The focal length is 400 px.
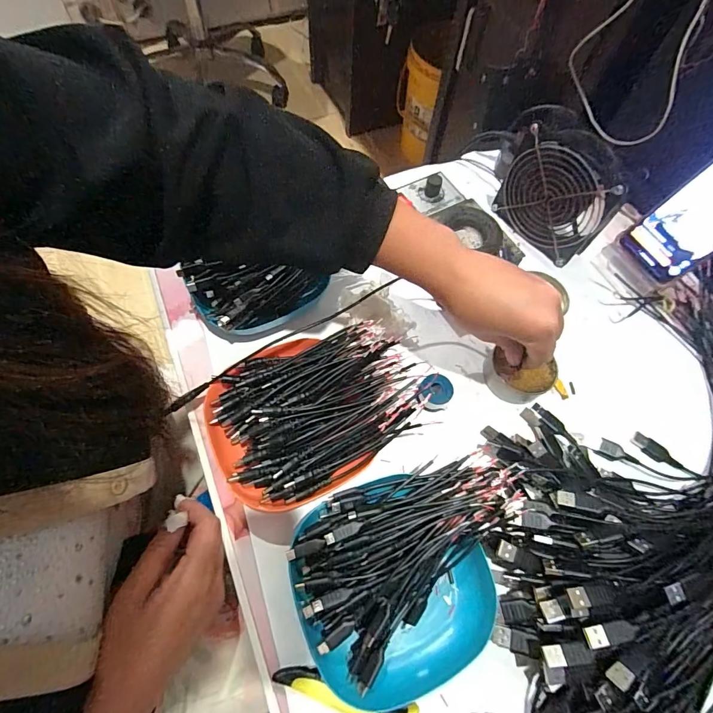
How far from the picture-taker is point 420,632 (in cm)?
30.0

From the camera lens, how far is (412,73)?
1.082m

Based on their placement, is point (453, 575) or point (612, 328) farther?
point (612, 328)

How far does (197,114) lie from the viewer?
0.248 m

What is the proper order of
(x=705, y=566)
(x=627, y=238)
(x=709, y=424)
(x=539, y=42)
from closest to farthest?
(x=705, y=566) < (x=709, y=424) < (x=627, y=238) < (x=539, y=42)

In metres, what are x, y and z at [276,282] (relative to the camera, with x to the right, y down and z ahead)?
(-0.081, -0.076, 0.406)

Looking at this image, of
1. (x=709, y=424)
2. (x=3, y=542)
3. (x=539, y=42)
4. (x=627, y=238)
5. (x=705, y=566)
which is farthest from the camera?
(x=539, y=42)

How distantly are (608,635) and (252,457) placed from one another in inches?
10.96

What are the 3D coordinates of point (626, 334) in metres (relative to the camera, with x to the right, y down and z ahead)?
(0.297, -0.024, 0.441)

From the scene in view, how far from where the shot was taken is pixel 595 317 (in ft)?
1.467

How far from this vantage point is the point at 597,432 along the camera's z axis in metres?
0.385

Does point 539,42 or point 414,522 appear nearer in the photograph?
point 414,522

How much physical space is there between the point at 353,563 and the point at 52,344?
0.874ft

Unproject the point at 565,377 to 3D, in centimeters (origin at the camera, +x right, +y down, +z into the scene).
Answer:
(21.2, 2.2, 40.6)

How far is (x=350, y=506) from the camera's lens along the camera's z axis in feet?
1.015

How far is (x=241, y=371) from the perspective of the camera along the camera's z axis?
0.360m

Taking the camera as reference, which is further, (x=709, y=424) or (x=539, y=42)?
(x=539, y=42)

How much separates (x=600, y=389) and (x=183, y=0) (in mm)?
1526

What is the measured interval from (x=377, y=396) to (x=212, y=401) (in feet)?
0.468

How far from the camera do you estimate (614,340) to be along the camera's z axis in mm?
437

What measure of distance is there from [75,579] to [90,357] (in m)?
0.147

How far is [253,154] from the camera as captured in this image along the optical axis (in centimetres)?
26.4

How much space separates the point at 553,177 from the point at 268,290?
0.321m
